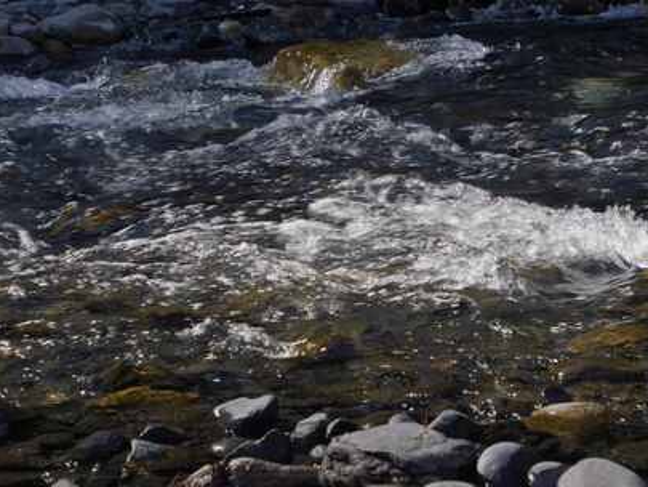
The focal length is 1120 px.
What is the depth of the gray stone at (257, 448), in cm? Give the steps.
Edge pixels: (228, 453), (292, 458)
Real size: about 19.5 cm
Size in the image = sqrt((292 - 228)^2 + (458 - 453)^2) = 64 px
Depth = focal length * real size / size in the image = 1120 * 19.5 / 64 = 341.2 cm
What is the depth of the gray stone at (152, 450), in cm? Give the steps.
Edge pixels: (130, 441), (170, 449)
Real size: about 12.9 cm
Size in the image = sqrt((170 - 130)^2 + (449 - 441)^2) = 41 px
Depth = focal length * real size / size in the image = 1120 * 12.9 / 41 = 352.4 cm
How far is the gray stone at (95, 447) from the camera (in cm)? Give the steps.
Edge pixels: (70, 456), (126, 436)
Real size: about 19.1 cm
Size in the image = sqrt((126 - 70)^2 + (456 - 436)^2) = 59 px
Depth = focal length * real size / size in the image = 1120 * 19.1 / 59 = 362.6 cm
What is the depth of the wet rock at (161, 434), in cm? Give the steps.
Edge pixels: (140, 430), (186, 438)
Real size: about 15.0 cm
Size in the image = sqrt((186 - 140)^2 + (438 - 430)^2) = 47 px
Depth = focal length * real size / size in the image = 1120 * 15.0 / 47 = 357.4 cm
